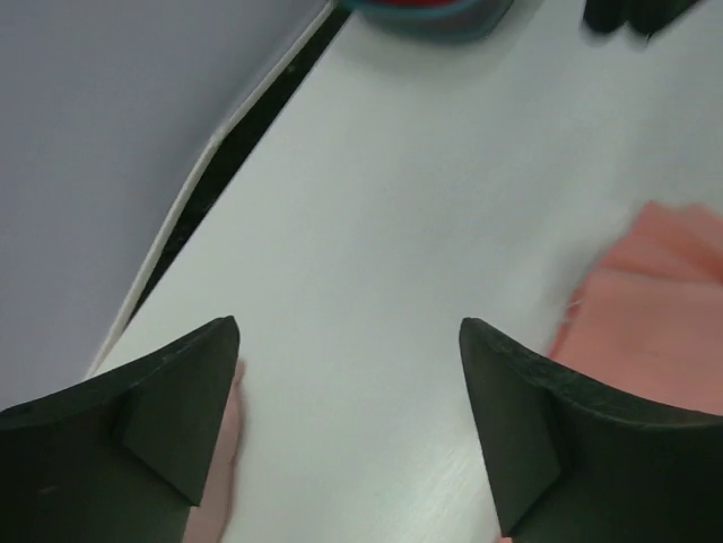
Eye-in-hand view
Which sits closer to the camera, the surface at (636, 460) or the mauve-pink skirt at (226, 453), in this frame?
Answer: The surface at (636, 460)
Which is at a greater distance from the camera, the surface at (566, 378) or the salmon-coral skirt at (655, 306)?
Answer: The salmon-coral skirt at (655, 306)
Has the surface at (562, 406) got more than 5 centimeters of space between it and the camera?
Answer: Yes
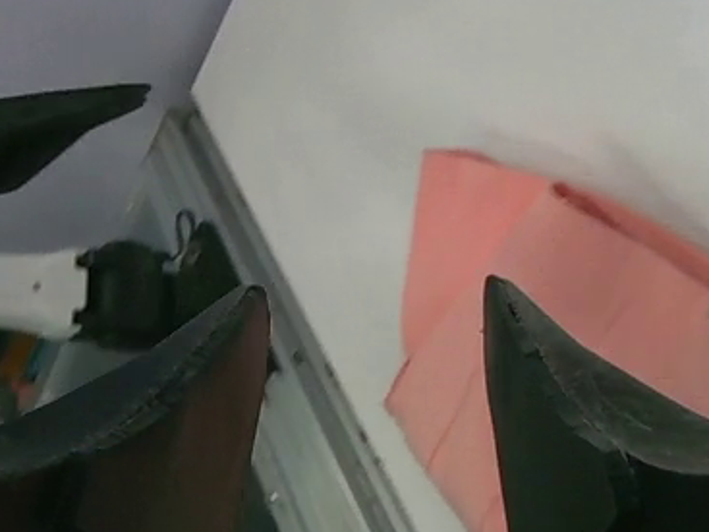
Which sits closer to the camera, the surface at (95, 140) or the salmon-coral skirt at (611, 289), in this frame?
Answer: The salmon-coral skirt at (611, 289)
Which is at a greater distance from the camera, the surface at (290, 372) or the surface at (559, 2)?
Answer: The surface at (290, 372)
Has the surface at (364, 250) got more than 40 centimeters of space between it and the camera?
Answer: Yes
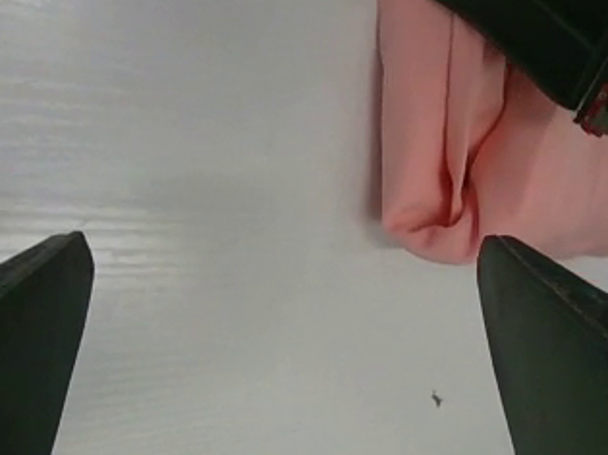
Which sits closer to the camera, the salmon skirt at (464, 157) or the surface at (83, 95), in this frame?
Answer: The surface at (83, 95)
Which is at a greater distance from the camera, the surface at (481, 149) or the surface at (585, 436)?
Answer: The surface at (481, 149)
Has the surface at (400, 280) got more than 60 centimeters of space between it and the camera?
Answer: No
